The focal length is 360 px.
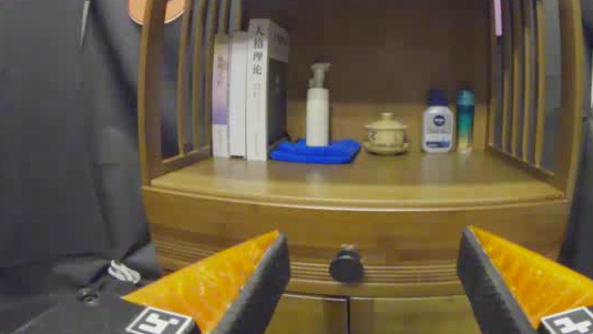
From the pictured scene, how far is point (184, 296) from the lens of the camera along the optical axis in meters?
0.10

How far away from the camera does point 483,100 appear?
63.4cm

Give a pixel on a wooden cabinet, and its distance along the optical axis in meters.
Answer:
[357,212], 0.391 meters

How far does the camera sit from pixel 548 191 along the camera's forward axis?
1.177 ft

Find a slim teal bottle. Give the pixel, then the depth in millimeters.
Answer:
(464,119), 636 millimeters

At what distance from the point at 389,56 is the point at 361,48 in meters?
0.06

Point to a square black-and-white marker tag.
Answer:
(160, 325)

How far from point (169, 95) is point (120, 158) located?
1.131ft

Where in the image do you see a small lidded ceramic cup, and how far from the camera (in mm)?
[387, 132], 626 mm

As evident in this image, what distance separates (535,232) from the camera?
350 millimetres

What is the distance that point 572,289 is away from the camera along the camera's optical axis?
0.260 ft

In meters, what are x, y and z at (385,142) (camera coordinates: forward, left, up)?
(0.631, -0.159, 0.049)

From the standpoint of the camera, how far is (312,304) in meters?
0.42

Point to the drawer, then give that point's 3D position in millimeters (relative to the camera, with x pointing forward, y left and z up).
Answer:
(309, 235), at (410, -12, -92)

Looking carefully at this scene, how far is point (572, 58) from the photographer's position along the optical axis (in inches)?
11.76

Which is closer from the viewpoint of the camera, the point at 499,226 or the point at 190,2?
the point at 499,226

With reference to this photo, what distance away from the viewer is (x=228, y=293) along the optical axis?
0.11m

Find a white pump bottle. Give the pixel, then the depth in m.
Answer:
(318, 107), 0.674 m

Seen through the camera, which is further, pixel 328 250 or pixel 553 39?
pixel 553 39

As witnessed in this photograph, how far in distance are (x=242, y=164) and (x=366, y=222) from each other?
0.26 metres

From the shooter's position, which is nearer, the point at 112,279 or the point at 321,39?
the point at 321,39

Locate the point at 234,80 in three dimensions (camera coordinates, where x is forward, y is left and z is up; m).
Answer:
(0.584, 0.109, 0.161)

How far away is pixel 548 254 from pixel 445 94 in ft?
1.40
